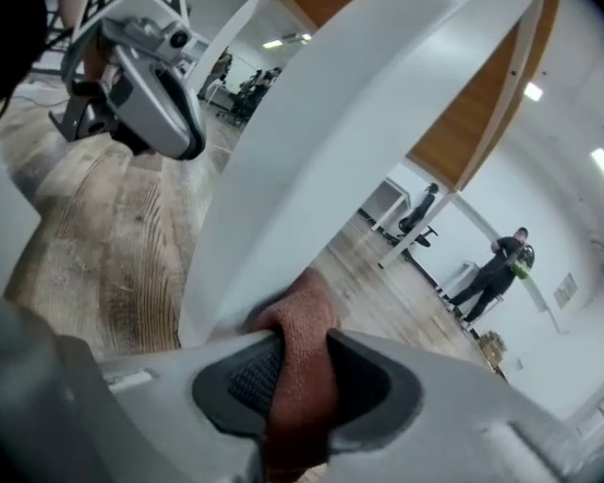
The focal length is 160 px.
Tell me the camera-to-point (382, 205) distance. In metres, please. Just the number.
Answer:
2.99
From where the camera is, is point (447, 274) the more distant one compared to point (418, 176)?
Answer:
No.
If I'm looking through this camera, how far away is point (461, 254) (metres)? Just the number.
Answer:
2.06
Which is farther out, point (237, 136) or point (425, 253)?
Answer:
point (425, 253)
